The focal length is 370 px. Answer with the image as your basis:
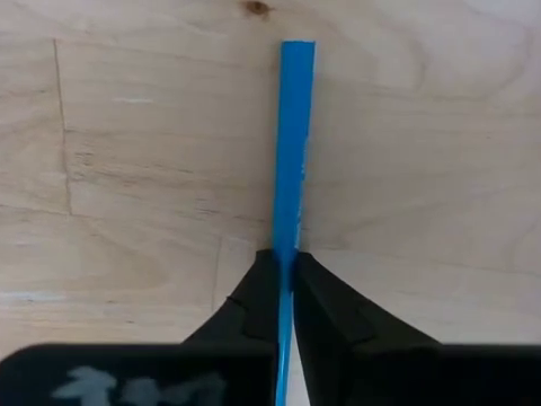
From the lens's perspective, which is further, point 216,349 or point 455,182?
point 455,182

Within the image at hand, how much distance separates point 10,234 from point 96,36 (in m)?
0.067

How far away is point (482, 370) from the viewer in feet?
0.119

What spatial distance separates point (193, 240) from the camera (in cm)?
10.7

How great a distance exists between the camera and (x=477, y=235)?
10.6 centimetres

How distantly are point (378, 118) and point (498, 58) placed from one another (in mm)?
29

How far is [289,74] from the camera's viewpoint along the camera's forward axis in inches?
3.34

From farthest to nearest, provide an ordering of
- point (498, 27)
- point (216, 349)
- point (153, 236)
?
point (153, 236) → point (498, 27) → point (216, 349)

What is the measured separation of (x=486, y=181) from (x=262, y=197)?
5.9 centimetres

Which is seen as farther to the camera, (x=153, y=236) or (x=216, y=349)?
(x=153, y=236)

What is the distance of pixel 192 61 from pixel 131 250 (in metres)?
0.059

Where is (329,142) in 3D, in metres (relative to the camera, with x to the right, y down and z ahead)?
(0.015, -0.015, 0.094)

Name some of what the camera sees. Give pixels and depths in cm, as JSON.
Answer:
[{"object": "blue pen", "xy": [291, 147], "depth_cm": 9.2}]

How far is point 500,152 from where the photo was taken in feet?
0.312

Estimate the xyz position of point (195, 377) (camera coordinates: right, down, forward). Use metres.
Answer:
(-0.007, 0.017, 0.035)

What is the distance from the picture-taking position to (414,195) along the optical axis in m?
0.100

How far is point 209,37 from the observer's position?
0.083 metres

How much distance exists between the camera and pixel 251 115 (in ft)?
0.298
